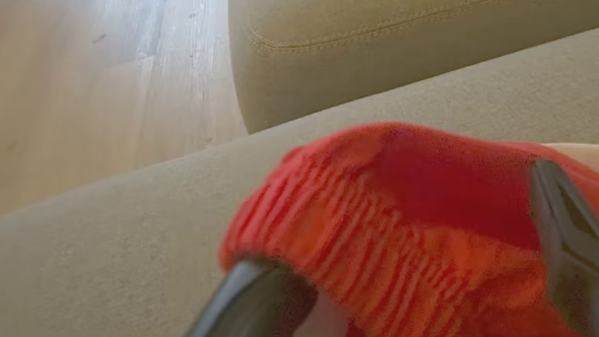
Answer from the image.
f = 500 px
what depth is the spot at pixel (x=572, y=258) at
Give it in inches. 2.8 in
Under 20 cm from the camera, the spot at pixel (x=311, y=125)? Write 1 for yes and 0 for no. 0
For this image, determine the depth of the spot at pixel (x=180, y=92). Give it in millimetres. 1087 mm
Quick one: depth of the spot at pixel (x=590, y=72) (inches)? 11.3 in
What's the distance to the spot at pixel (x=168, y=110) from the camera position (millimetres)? 1059 mm
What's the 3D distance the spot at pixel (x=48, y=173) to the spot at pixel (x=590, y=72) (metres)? 0.974 m
